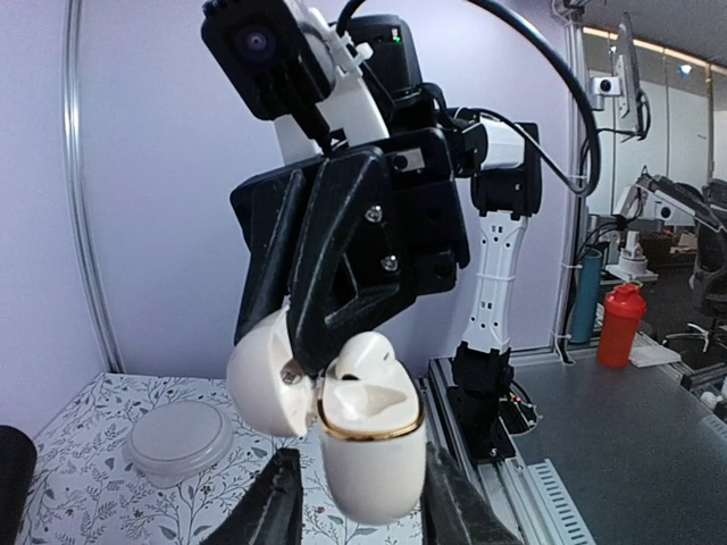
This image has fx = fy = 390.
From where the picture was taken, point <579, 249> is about 27.6 inches away.
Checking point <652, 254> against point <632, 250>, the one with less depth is point <632, 250>.
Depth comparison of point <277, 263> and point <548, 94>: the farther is point <548, 94>.
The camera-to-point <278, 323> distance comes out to 3.7 inches.
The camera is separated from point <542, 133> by 25.9 inches.
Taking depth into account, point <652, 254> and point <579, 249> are 148.2 inches apart.
